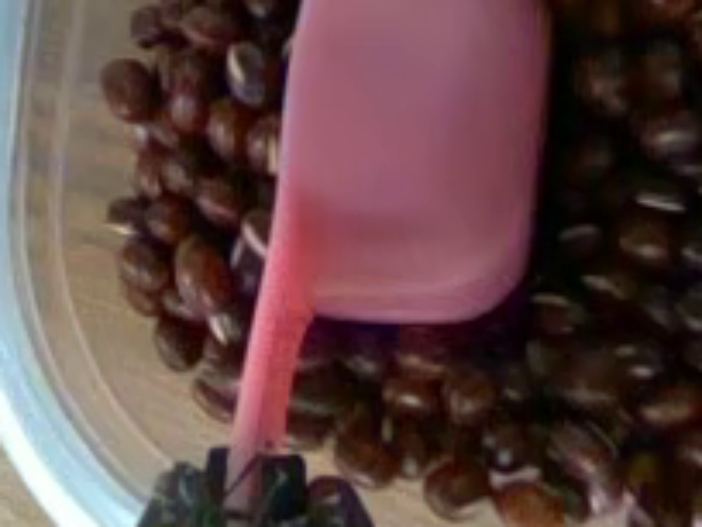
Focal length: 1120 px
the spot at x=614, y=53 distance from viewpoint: 4.4 in
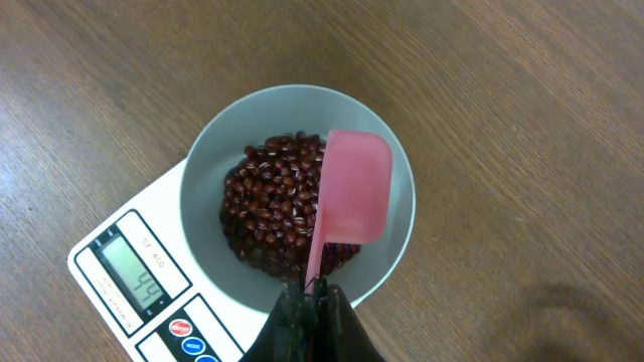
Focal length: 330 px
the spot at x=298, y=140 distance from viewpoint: 8.4 in
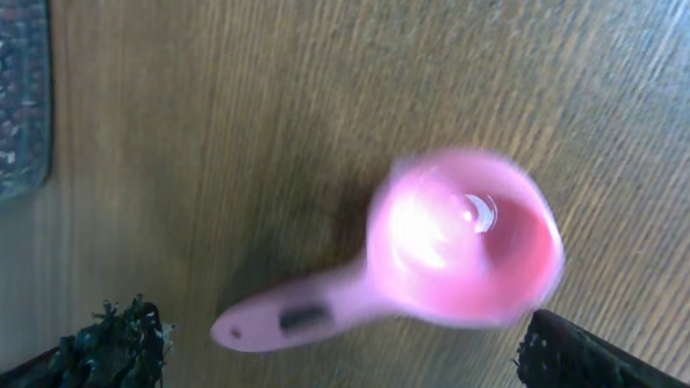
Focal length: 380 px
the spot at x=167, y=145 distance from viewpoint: 5.9 in
